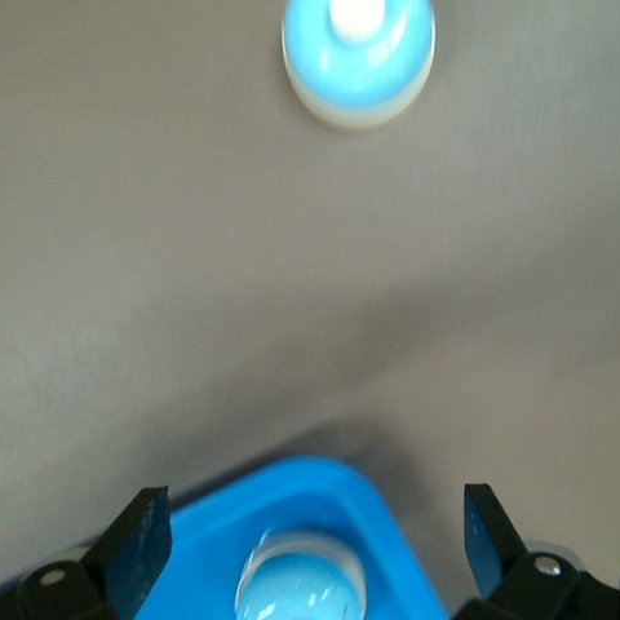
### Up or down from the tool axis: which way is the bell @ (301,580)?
down

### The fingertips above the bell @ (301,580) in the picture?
yes

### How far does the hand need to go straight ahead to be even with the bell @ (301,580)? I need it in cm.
4.9 cm

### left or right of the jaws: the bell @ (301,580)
left

